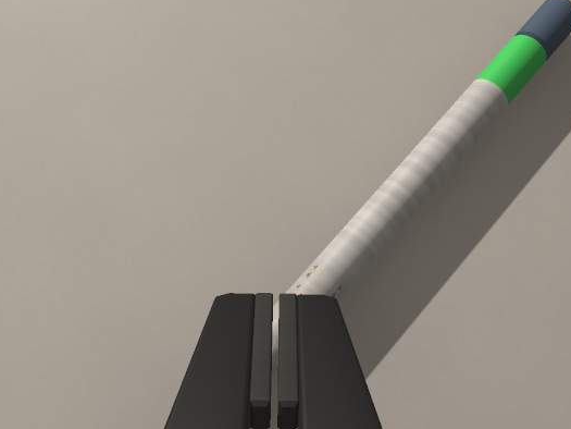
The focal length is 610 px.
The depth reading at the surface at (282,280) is 4.1 inches.
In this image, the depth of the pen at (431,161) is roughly 4.0 inches.
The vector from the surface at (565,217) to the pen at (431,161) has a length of 1.0 inches.
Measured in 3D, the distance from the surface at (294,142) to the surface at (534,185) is 1.7 inches.
